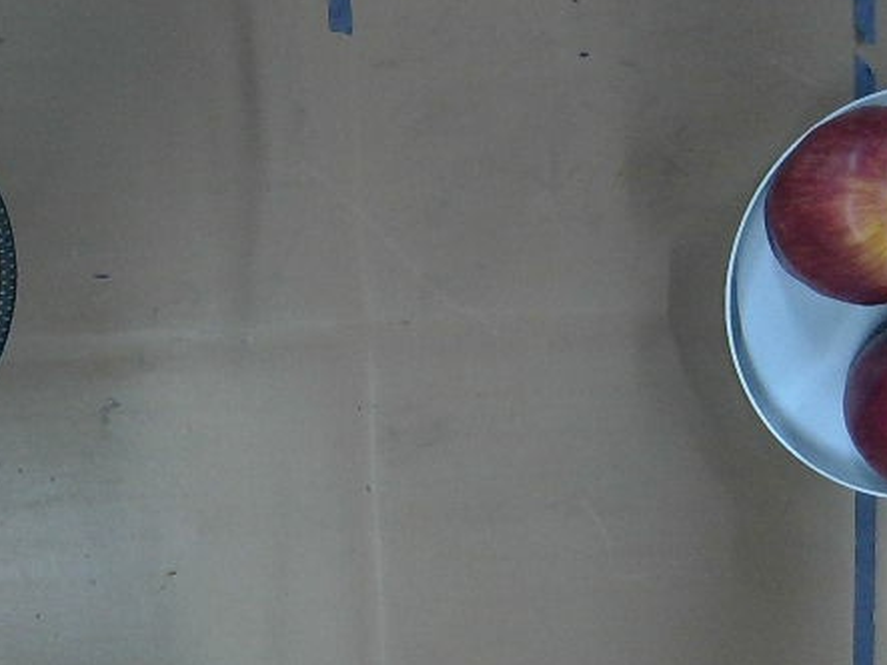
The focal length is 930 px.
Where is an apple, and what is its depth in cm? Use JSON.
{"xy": [871, 201], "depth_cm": 35.1}
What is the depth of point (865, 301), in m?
0.38
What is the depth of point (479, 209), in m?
0.42
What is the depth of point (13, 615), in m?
0.43
